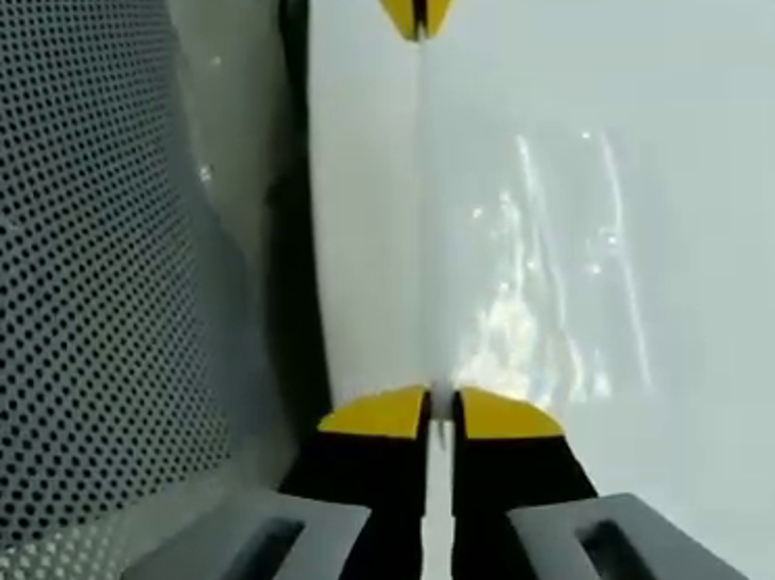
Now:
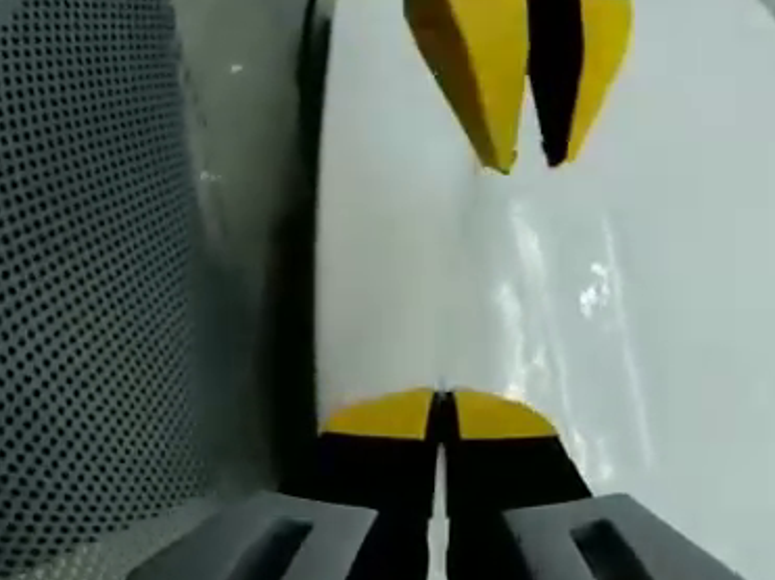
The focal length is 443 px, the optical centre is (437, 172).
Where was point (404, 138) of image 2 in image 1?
[384, 80]
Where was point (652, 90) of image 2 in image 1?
[623, 27]
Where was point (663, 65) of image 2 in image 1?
[632, 5]
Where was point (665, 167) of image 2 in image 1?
[640, 95]
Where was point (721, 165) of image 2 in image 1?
[698, 93]
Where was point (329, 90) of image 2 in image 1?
[310, 45]
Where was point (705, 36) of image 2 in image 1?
out of view
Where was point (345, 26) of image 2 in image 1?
out of view
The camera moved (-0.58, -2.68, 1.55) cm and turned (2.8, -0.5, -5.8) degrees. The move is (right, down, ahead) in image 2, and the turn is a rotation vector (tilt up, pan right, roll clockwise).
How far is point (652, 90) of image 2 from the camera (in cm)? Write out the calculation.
Match in image 1: (623, 27)
Lens distortion: too large to triangulate
Depth ~ 38.7 cm
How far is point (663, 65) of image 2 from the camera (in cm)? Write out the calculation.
Match in image 1: (632, 5)
Lens distortion: too large to triangulate
Depth ~ 42.9 cm
